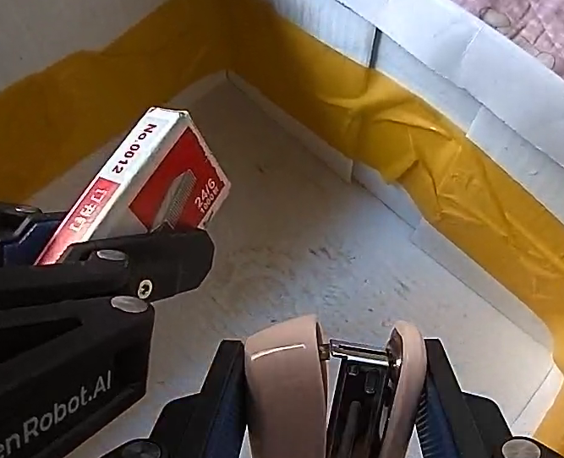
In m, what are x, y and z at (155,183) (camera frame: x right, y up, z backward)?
(-0.035, 0.012, -0.139)

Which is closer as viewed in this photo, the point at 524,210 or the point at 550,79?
the point at 550,79

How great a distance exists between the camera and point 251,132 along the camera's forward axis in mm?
251

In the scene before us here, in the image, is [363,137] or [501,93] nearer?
[501,93]

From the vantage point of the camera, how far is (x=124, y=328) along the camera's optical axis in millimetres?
83

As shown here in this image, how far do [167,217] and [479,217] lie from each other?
0.108m

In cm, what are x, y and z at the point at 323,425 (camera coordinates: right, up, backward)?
(0.8, -3.9, -9.9)

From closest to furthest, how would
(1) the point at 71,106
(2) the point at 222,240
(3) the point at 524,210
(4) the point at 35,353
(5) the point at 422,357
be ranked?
(4) the point at 35,353
(5) the point at 422,357
(3) the point at 524,210
(1) the point at 71,106
(2) the point at 222,240

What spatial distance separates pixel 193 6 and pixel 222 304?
13.0cm

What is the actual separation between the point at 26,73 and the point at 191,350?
0.421ft

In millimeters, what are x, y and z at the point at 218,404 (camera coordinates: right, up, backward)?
(-12, -32, -92)

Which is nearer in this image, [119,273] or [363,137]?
[119,273]

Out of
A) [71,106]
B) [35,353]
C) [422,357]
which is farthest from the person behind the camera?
[71,106]

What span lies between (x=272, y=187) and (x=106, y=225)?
12.1cm

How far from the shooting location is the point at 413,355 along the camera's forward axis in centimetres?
10.1

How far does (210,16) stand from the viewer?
0.728 ft

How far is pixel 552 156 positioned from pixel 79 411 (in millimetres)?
129

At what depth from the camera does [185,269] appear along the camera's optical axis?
143 mm

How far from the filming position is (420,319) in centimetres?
21.2

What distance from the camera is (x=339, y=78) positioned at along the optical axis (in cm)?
18.6

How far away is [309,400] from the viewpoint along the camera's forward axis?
0.099m

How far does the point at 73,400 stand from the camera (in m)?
0.071

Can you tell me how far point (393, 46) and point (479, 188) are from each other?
0.056m
